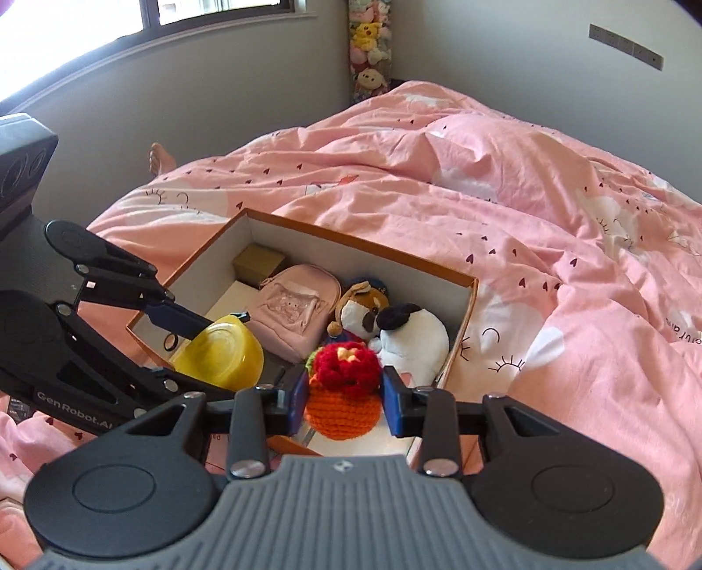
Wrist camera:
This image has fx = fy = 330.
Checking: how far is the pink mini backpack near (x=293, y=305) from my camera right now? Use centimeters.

36.6 cm

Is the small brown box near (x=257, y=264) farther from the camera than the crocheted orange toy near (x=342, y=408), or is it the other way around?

The small brown box

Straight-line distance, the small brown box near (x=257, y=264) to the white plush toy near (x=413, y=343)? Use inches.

8.7 in

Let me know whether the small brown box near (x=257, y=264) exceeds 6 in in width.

No

